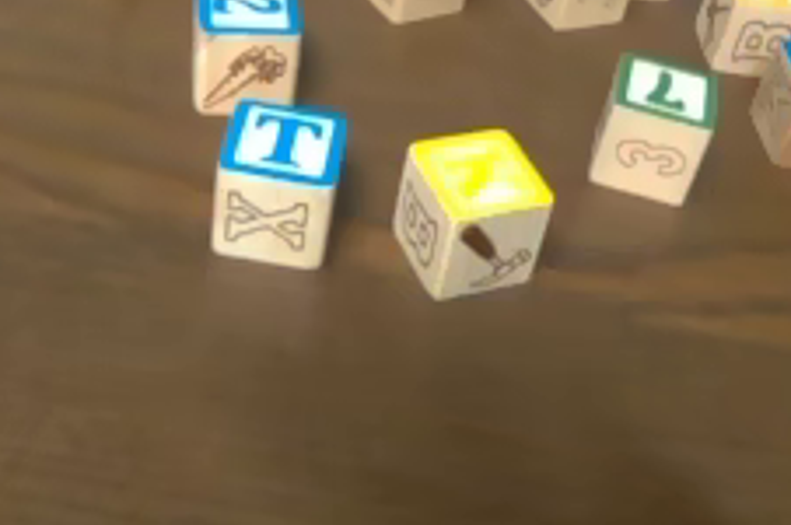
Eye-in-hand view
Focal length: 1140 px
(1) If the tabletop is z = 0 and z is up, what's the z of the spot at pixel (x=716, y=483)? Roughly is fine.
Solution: Approx. 0 cm
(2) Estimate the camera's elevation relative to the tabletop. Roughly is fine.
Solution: Approx. 22 cm
